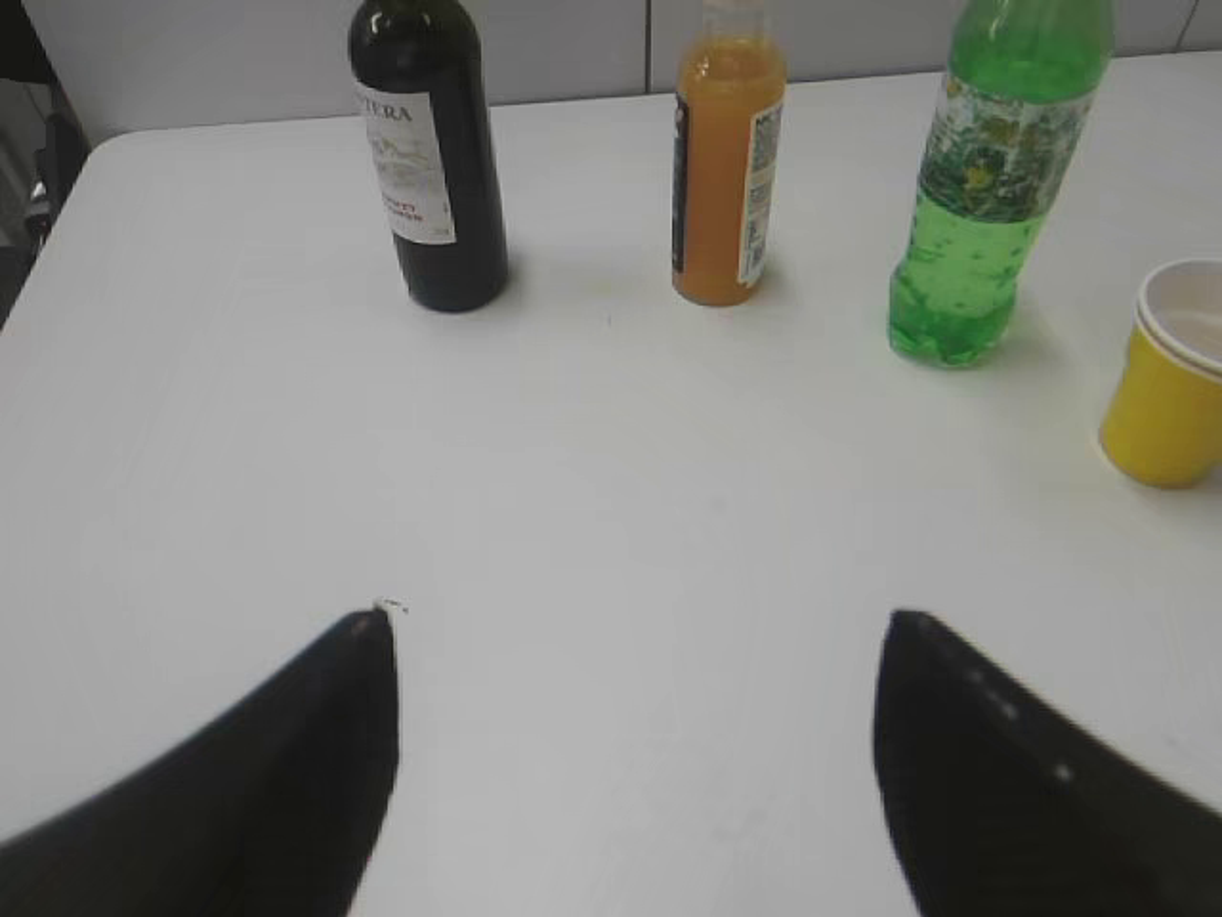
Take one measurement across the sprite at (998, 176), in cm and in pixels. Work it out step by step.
Real size: about 5.6 cm
Opposite edges: (923, 157), (1058, 192)
Size in the image = sqrt((1058 - 923)^2 + (192 - 157)^2) = 139 px
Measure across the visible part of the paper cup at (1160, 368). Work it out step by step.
Real size: about 9.6 cm
Opposite edges: (1160, 266), (1160, 488)
Size in the image = 488 - 266 = 222 px
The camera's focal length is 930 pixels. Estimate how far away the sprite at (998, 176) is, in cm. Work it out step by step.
Distance from the camera = focal length * real size / size in the image = 930 * 5.6 / 139 = 37.5 cm
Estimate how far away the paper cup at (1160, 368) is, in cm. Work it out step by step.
Distance from the camera = focal length * real size / size in the image = 930 * 9.6 / 222 = 40.2 cm
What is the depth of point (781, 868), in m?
0.315
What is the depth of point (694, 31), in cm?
64.3
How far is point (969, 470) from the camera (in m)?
0.429
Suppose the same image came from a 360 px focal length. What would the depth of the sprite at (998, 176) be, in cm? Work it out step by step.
Distance from the camera = focal length * real size / size in the image = 360 * 5.6 / 139 = 14.5 cm
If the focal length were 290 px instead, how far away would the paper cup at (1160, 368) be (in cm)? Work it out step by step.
Distance from the camera = focal length * real size / size in the image = 290 * 9.6 / 222 = 12.5 cm
